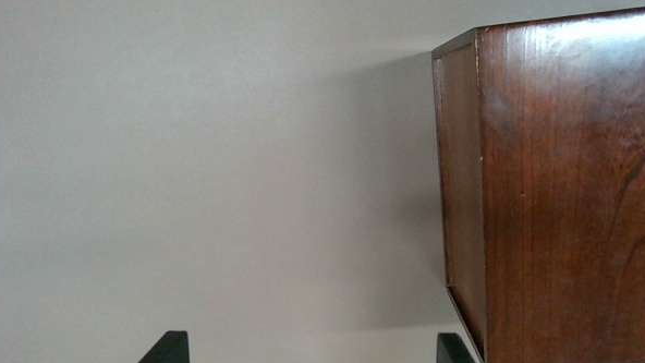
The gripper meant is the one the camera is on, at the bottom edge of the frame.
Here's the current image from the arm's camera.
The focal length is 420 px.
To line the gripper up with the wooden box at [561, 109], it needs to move 20.6 centimetres to the right.
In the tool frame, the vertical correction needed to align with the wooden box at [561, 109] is 11.9 centimetres up.
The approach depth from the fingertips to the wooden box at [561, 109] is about 21.8 centimetres.
